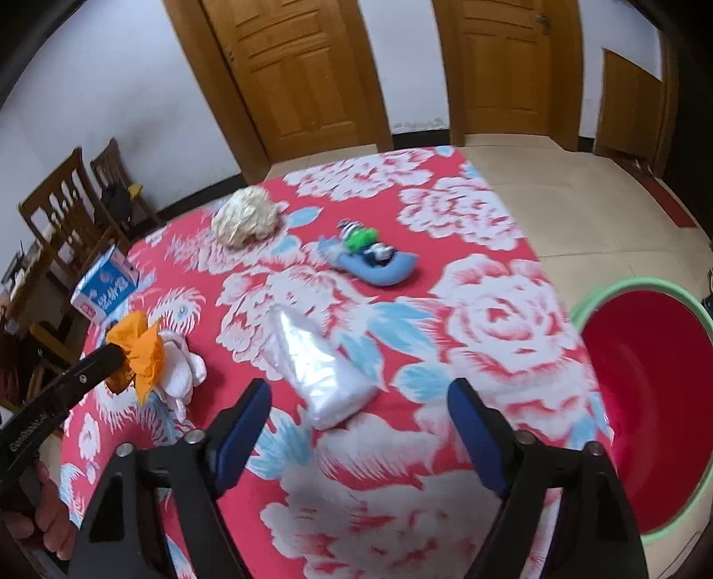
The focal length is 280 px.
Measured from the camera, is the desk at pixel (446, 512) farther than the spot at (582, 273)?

no

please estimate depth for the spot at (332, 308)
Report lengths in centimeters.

It's about 18.4 centimeters away.

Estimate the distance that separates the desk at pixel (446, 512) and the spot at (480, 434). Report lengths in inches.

I get 2.3 inches.

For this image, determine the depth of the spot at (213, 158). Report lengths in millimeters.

Looks like 1432 millimeters.

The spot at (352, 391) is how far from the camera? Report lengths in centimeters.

Roughly 12.5 centimeters from the viewpoint.

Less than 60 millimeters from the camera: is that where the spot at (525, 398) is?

no

